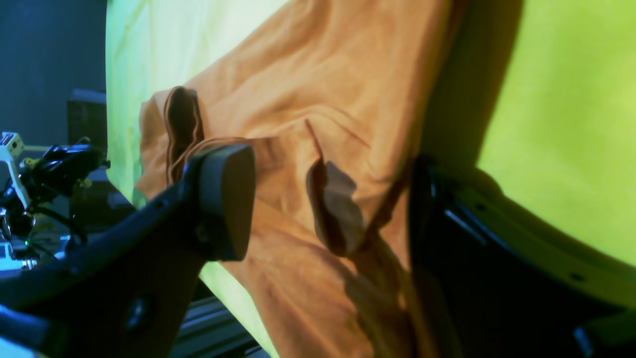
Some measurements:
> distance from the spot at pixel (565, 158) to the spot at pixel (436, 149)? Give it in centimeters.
3.4 cm.
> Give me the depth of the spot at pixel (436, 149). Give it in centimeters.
9.1 cm.
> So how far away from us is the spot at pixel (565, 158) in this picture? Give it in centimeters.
7.5 cm.
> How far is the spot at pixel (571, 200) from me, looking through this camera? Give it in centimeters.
7.5 cm.
